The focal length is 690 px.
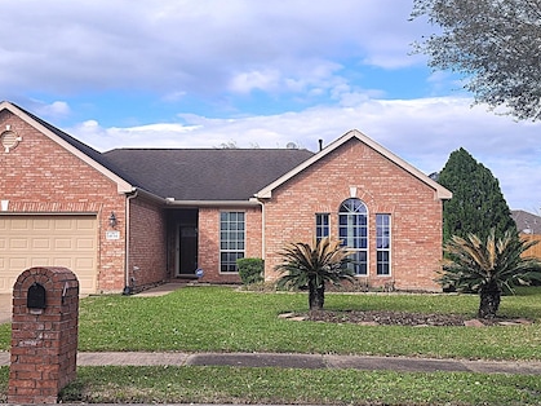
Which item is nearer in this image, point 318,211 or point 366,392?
point 366,392

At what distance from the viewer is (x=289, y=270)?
14.2 meters

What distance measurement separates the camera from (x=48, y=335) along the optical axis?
697cm

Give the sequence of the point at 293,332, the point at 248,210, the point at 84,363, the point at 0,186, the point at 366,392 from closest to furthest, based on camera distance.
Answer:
the point at 366,392 < the point at 84,363 < the point at 293,332 < the point at 0,186 < the point at 248,210

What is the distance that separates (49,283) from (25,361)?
0.81 m

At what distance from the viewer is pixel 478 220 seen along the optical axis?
25708 mm

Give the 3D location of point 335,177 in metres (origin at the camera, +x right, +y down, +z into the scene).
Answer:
(1.98, -0.77, 21.06)

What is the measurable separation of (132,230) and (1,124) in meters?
4.76

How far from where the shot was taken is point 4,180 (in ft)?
64.1

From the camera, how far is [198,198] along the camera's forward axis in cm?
2396

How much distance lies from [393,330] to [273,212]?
31.7 feet

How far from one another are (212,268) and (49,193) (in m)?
6.54

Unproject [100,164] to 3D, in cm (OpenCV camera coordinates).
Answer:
(-485, -108, 1951)

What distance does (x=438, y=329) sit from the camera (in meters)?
12.2

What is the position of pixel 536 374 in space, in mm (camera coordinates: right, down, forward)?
(3229, 2077, 8341)

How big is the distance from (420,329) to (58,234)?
456 inches

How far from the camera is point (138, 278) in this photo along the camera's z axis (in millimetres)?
20495

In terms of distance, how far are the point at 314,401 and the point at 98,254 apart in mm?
13596

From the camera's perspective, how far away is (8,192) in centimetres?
1950

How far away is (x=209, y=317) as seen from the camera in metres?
13.4

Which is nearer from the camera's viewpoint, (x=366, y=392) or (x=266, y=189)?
(x=366, y=392)

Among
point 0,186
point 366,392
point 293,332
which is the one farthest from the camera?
point 0,186

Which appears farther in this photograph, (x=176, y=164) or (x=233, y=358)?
(x=176, y=164)
